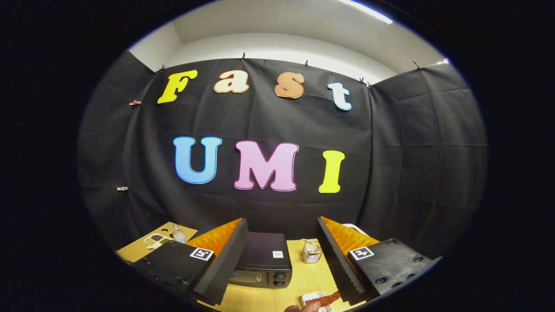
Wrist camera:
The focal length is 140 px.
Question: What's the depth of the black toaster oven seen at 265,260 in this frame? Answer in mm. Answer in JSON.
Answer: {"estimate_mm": 309}

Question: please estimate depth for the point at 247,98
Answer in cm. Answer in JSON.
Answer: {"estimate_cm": 78.4}

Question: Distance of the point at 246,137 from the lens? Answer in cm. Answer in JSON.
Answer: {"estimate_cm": 78.3}

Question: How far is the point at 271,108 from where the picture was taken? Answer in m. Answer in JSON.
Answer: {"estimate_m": 0.803}

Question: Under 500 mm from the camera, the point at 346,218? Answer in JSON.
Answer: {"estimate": false}

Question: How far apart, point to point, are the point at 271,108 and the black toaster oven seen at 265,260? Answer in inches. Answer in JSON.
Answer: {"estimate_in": 33.4}

